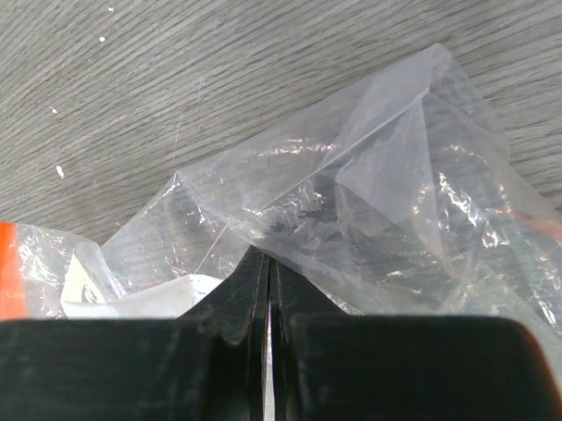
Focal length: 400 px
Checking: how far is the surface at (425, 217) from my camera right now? about 0.117 metres
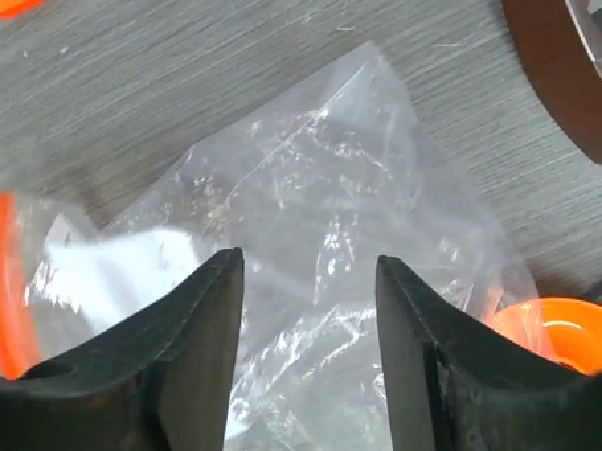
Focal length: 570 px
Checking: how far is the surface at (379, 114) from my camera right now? about 0.272 metres
